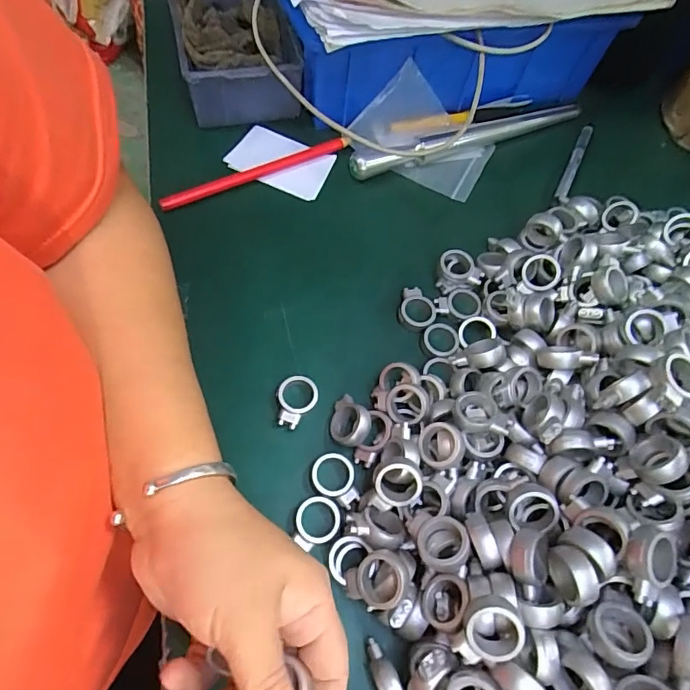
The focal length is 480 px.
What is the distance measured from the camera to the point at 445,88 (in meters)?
0.416

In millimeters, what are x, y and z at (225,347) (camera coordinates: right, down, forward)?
(-82, 2, 332)

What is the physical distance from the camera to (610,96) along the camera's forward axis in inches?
17.98

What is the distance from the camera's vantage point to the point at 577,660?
217 mm

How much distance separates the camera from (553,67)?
1.347ft

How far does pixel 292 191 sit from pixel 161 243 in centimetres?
15.5

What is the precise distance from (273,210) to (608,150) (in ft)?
1.038

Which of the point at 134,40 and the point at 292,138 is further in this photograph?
the point at 134,40

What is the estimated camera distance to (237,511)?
0.209 meters

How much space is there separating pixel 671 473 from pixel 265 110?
392 millimetres

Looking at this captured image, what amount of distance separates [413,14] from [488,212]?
0.152 m

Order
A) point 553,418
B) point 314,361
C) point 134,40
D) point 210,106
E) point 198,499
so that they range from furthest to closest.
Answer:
point 134,40
point 210,106
point 314,361
point 553,418
point 198,499

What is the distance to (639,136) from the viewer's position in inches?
18.24

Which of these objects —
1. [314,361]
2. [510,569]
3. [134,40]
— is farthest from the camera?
[134,40]

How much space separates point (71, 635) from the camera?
8.48 inches

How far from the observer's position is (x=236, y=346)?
0.333 meters

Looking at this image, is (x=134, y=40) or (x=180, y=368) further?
(x=134, y=40)

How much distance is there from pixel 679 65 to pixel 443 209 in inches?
10.78

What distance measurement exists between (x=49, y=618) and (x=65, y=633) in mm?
22

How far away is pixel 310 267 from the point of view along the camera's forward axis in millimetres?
367

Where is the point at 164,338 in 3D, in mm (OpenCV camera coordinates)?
(-92, -4, 246)

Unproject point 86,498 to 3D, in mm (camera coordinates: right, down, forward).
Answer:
(-109, 65, 204)
